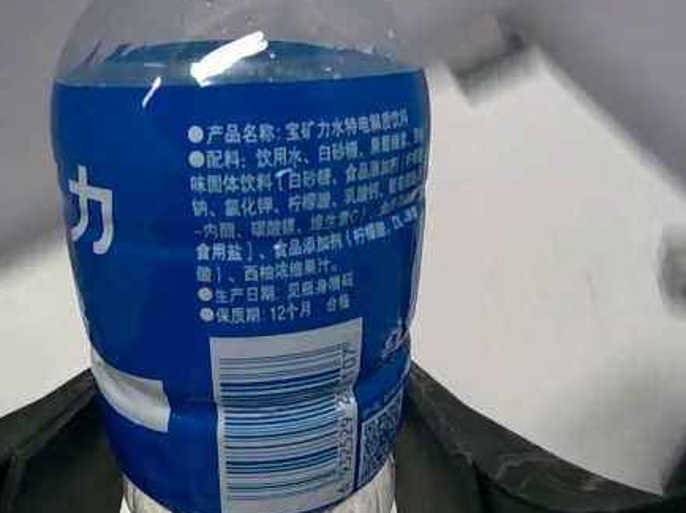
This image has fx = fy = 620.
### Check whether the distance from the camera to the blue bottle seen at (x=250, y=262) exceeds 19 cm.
no

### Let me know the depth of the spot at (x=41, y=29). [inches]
It's roughly 16.9 in from the lens.

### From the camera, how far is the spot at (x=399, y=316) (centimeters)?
I'd estimate 9.8 cm.

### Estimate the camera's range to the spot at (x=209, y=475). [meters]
Roughly 0.089 m.

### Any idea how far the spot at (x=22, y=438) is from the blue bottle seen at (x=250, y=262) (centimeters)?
Close to 4.5 cm.

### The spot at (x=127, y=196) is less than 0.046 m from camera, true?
no

